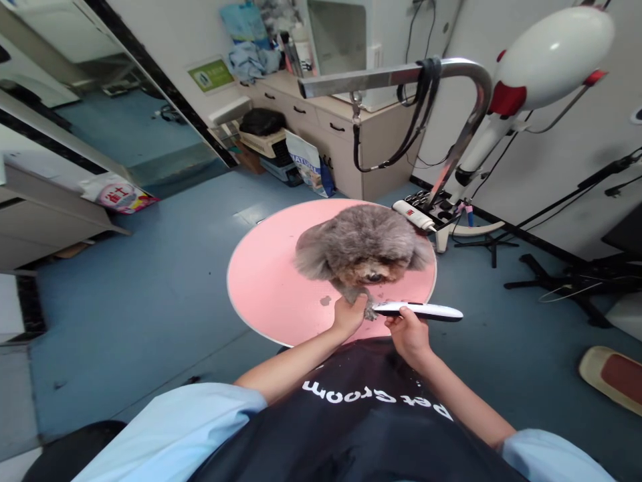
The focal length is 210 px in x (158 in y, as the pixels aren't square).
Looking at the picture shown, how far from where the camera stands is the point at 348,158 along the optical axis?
141.7 centimetres

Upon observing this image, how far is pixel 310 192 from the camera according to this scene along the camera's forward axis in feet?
7.459

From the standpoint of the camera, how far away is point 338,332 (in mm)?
404

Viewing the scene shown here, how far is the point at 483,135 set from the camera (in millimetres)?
726

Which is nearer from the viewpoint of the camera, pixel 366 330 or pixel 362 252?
pixel 362 252

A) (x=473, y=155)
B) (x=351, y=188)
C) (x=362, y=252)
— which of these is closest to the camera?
(x=362, y=252)

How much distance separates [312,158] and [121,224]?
222.8 cm

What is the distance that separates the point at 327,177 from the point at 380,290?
145.5cm

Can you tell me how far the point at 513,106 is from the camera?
56.3cm

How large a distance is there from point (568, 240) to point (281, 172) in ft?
7.809

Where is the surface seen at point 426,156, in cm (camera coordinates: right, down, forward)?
(85.9, -90.3, 159.9)

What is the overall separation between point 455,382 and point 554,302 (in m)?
1.611

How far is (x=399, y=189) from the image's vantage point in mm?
1876

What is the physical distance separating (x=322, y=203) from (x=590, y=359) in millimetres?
1890

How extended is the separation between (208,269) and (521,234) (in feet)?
8.144

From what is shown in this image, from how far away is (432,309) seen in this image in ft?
1.196

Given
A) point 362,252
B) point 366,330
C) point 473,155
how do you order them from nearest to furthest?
point 362,252 < point 366,330 < point 473,155

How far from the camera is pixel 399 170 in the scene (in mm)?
1694

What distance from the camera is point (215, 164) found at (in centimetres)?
255.5

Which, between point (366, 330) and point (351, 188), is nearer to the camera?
point (366, 330)

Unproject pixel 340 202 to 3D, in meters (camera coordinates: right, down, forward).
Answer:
(0.101, -0.239, 0.990)

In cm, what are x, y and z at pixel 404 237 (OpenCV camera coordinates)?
(12.6, -0.7, 30.1)
